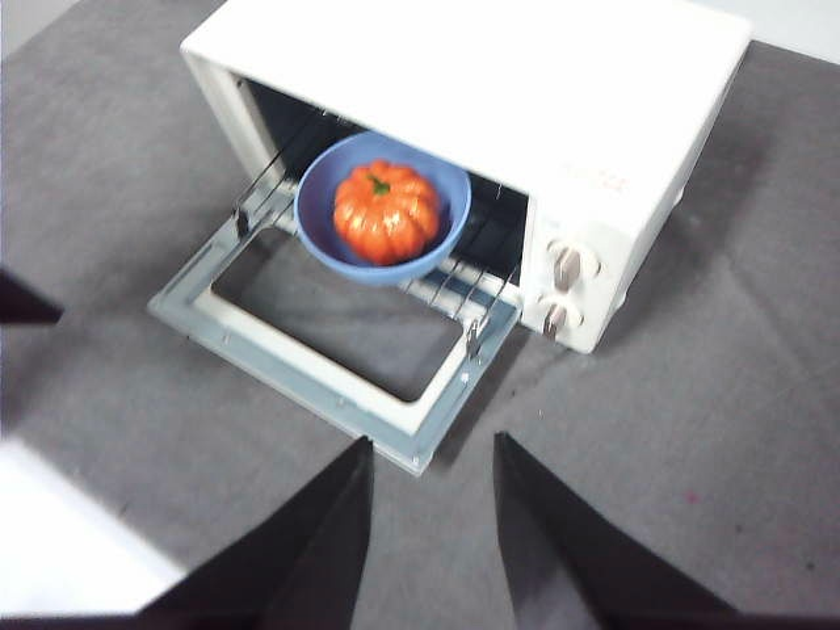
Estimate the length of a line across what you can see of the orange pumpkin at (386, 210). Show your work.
Real span: about 7.5 cm
Opposite edges: (352, 248), (419, 176)
Span in pixels = sqrt((419 - 352)^2 + (248 - 176)^2) = 98 px
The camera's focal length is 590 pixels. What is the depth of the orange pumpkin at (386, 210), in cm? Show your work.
Distance from the camera = focal length * real span / span in pixels = 590 * 7.5 / 98 = 45.2 cm
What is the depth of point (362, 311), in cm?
55.8
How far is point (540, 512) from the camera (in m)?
0.087
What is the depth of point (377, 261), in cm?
45.4
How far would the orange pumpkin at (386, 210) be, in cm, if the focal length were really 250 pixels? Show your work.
Distance from the camera = focal length * real span / span in pixels = 250 * 7.5 / 98 = 19.1 cm
